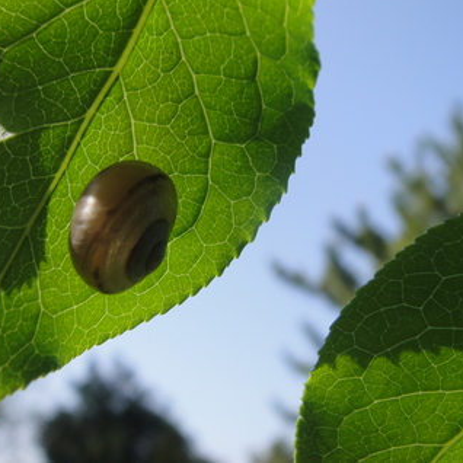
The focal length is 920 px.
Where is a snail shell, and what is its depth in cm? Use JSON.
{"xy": [123, 226], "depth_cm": 10.2}
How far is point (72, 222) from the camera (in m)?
0.095
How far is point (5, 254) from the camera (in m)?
0.092
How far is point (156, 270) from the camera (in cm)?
10.1
